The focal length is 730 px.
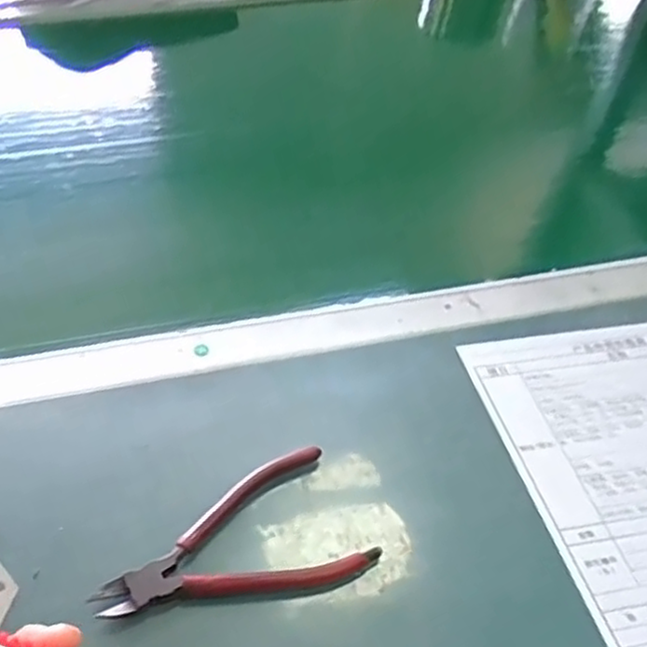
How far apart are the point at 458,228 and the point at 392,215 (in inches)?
4.61

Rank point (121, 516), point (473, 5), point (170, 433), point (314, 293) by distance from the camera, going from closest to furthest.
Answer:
point (121, 516), point (170, 433), point (473, 5), point (314, 293)

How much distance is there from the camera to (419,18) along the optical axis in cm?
120.4

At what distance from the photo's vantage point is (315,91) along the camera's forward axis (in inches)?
51.47

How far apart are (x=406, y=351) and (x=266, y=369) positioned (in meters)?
0.09

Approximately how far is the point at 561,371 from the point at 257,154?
0.96 metres

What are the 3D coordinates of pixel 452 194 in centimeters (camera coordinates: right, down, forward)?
(21.3, -20.7, 137.8)

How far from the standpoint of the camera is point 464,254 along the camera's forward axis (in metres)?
1.42

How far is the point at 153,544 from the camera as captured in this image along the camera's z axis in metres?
0.37

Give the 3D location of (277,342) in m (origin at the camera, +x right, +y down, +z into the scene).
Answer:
(-0.033, 0.016, 0.508)

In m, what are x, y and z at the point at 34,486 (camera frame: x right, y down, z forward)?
(-0.168, 0.094, 0.397)

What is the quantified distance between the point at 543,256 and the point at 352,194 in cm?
34.4

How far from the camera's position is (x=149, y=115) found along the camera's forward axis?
2.341 ft

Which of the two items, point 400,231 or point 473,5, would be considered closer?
point 473,5

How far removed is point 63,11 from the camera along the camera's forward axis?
90.1cm

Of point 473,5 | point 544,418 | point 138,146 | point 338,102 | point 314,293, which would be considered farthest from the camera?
point 314,293

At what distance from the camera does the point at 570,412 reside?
49.1 centimetres

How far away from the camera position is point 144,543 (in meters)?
0.38

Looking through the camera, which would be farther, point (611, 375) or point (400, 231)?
point (400, 231)

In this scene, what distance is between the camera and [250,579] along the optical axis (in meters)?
0.36

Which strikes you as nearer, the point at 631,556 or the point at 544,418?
the point at 631,556

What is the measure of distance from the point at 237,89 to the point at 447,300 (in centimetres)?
86.3

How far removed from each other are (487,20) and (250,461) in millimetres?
950
